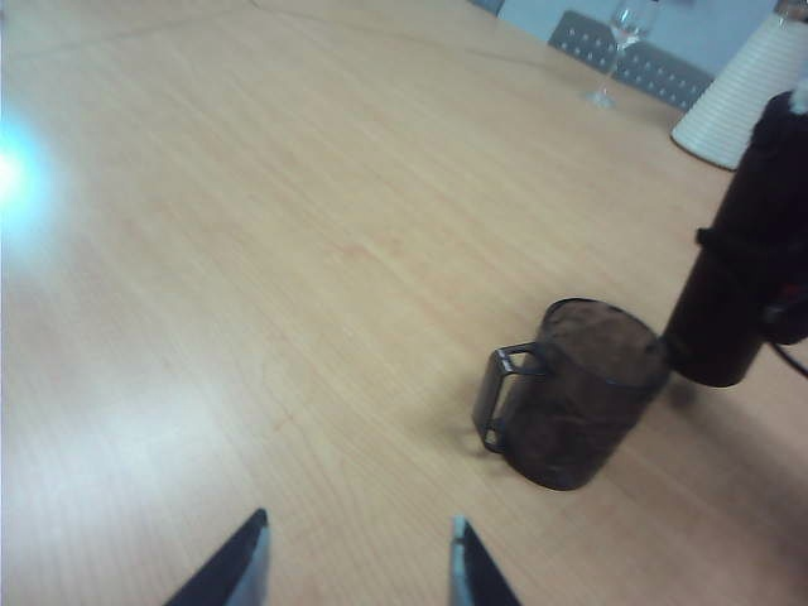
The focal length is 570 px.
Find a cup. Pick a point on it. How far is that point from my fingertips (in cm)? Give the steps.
Where the fingertips would meet: at (363, 527), depth ≈ 21.8 cm
Cup: at (571, 438), depth ≈ 32.8 cm
Ahead = object depth - fingertip depth = 32.8 - 21.8 = 11.0 cm
Right of the fingertips ≈ 11.0 cm
Down from the fingertips ≈ -0.8 cm
Distance = sqrt(ahead^2 + right^2 + down^2) = sqrt(11.0^2 + 11.0^2 + (-0.8)^2) = 15.6 cm
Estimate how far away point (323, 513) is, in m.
0.308
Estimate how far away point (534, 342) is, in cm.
33.2
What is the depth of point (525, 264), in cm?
56.4
